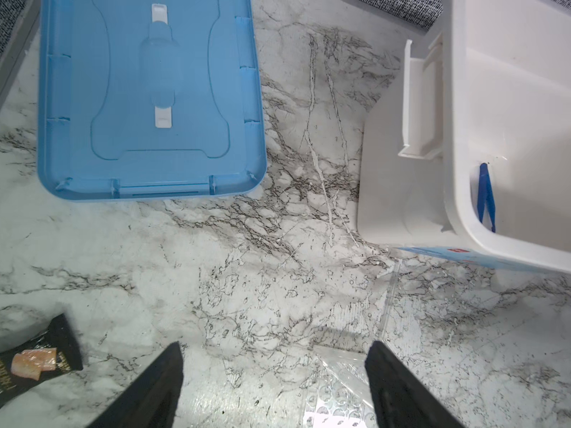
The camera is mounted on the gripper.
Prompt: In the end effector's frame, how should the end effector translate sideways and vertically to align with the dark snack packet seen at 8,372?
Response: 23.3 centimetres to the left / 11.8 centimetres down

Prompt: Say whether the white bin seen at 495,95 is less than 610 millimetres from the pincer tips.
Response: Yes

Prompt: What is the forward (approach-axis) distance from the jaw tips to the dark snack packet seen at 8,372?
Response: 7.4 centimetres

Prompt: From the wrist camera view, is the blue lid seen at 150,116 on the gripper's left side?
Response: Yes

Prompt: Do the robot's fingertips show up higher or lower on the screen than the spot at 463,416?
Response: Higher

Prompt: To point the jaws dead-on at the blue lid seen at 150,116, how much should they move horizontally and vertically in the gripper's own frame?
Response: 14.6 centimetres to the left / 6.2 centimetres up

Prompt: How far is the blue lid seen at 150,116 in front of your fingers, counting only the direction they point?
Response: 25.4 centimetres

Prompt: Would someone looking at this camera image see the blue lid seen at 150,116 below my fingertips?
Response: No

